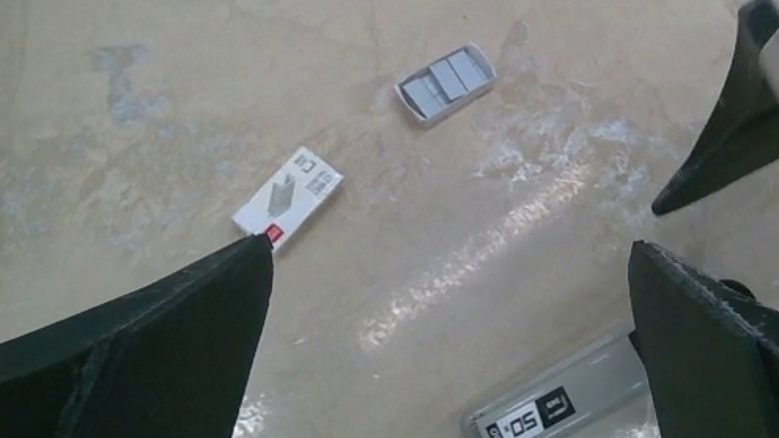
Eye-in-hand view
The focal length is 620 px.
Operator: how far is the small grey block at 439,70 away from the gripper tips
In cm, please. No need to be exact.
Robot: 24
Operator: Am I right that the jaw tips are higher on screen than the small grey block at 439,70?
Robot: no
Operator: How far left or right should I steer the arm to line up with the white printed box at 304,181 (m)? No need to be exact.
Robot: 0.09 to the left
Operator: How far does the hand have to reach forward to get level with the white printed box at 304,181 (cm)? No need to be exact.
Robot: 13
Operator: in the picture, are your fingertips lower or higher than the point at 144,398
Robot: higher
